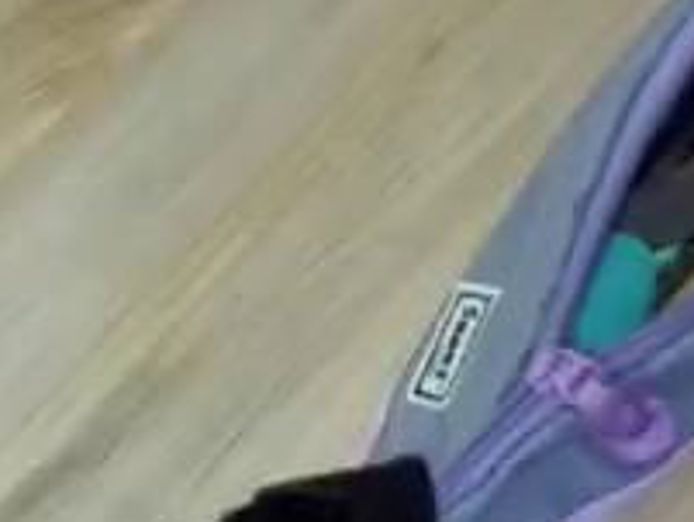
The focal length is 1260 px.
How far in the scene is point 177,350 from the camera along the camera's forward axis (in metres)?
0.440

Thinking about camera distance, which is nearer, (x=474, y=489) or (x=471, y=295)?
(x=474, y=489)

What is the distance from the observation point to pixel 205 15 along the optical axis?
0.479m

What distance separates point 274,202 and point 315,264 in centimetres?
2.8

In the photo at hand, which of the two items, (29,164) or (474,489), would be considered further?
(29,164)

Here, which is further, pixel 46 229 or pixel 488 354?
pixel 46 229

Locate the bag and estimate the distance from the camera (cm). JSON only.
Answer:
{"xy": [519, 337], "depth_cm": 33.3}

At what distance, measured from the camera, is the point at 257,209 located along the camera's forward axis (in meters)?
0.452

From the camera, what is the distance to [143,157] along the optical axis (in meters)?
0.465

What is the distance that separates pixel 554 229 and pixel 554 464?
6.4cm

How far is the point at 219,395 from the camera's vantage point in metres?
0.432

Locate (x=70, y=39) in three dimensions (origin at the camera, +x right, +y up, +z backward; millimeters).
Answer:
(-101, 80, -484)

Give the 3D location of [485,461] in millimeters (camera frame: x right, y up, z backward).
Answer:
(36, -52, -324)

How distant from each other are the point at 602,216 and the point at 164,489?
18.2 cm

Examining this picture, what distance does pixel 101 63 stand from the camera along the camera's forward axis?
479 millimetres

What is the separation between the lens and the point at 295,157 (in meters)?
0.455

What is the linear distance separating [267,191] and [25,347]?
0.101m

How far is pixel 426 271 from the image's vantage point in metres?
0.435
